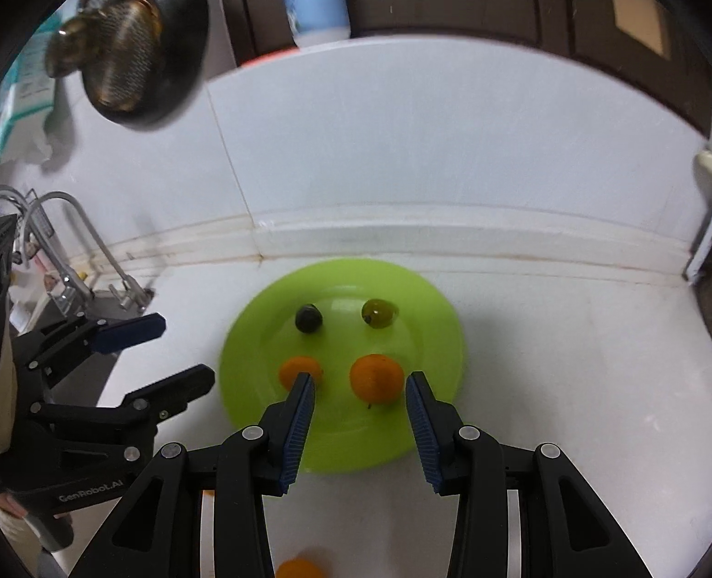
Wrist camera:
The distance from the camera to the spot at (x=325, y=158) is 28 cm.
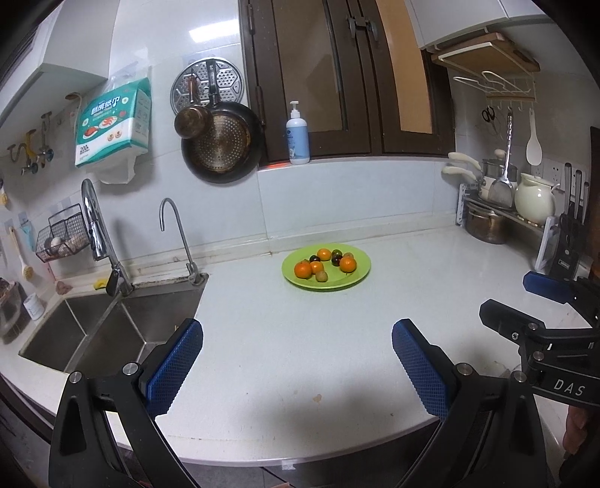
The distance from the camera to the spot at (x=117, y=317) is 52 cm.
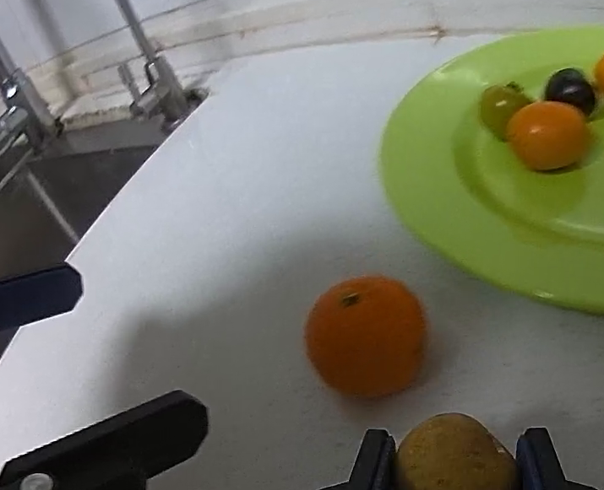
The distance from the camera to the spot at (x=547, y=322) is 16 cm.
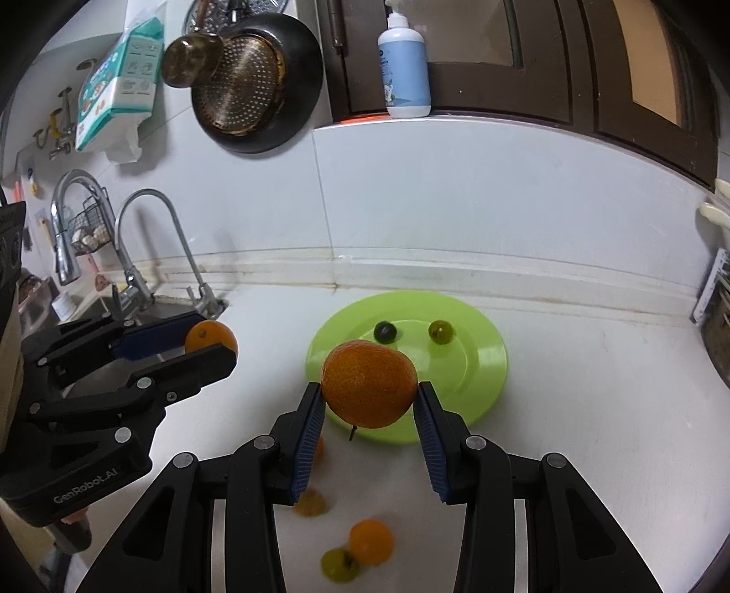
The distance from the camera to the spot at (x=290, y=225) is 42 cm.
